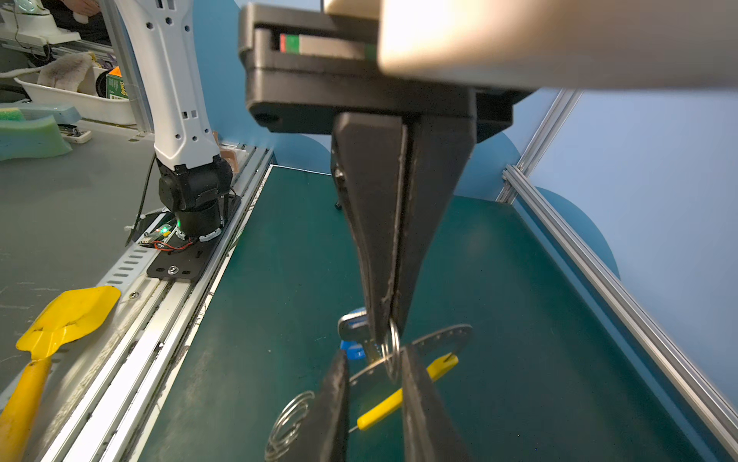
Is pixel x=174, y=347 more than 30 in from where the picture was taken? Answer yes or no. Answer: no
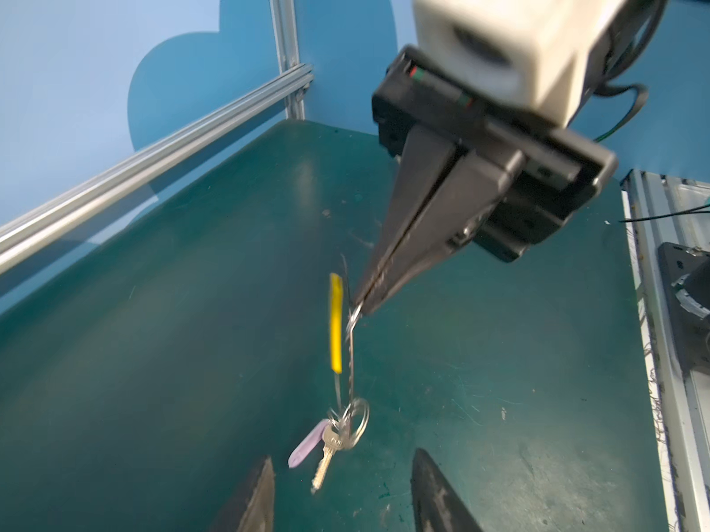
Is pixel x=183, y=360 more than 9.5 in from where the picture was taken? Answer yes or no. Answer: yes
